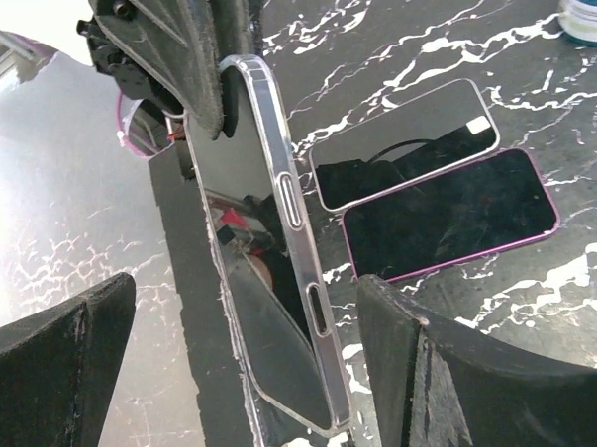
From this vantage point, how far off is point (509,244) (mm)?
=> 310 millimetres
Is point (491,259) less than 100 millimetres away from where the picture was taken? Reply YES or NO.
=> NO
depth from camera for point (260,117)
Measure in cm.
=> 14.8 centimetres
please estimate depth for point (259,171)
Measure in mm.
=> 156 millimetres
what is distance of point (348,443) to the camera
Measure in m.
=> 0.323 metres
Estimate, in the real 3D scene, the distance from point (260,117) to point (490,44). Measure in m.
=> 0.302 metres
